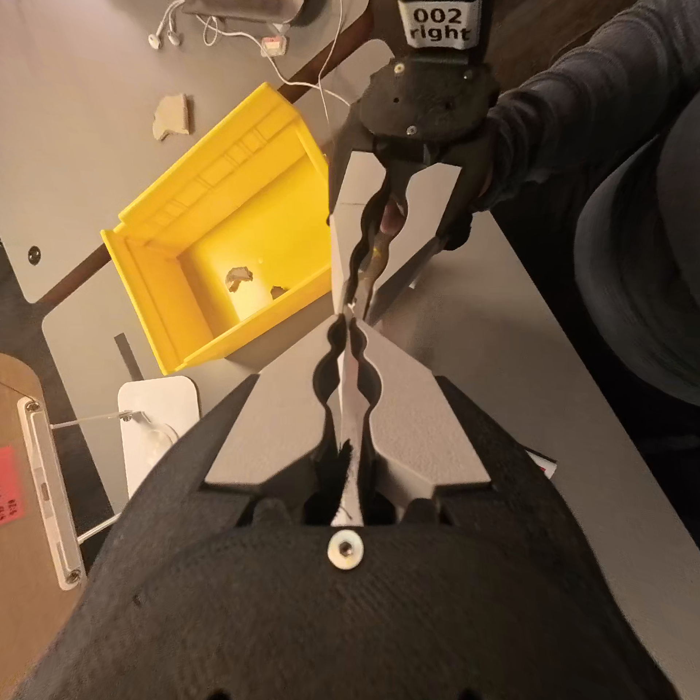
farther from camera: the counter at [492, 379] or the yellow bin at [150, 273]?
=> the yellow bin
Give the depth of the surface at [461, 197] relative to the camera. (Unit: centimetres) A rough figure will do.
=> approx. 16 cm
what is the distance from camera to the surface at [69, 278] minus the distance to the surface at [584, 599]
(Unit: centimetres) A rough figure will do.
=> approx. 49 cm
